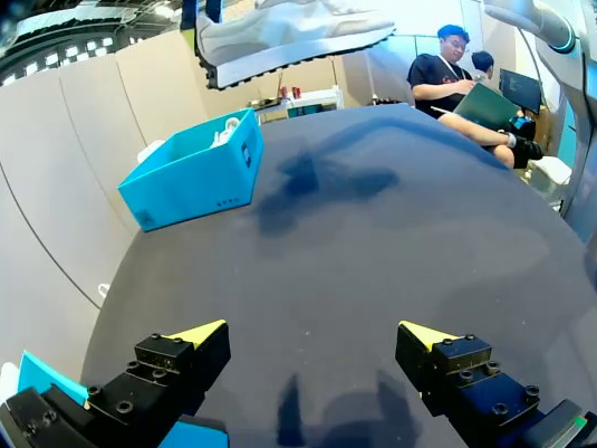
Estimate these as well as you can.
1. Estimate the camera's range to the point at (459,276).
0.25 m
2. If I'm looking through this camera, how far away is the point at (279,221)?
0.42 m
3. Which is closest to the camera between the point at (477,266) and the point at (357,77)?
The point at (477,266)
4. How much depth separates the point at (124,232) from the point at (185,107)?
0.50 m
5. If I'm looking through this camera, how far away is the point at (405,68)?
1.68 m
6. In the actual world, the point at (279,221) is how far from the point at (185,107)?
2.48 m
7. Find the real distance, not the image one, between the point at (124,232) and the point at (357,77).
2.52 m
